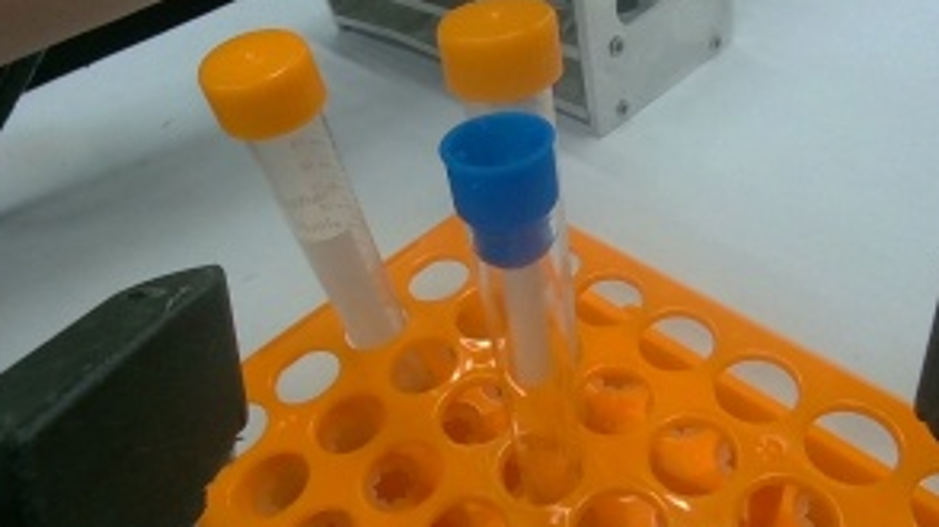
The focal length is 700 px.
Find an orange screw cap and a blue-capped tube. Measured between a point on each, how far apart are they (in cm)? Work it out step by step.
Orange screw cap: at (263, 91), depth ≈ 12.2 cm
Blue-capped tube: at (499, 145), depth ≈ 9.9 cm
Offset in the image plane ≈ 4.5 cm
Depth offset = 12.2 - 9.9 = 2.3 cm
Distance = √(offset in the image plane² + depth offset²) = √(4.5² + 2.3²) = 5.1 cm
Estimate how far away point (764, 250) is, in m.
0.249
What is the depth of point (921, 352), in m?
0.207
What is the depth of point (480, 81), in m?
0.117
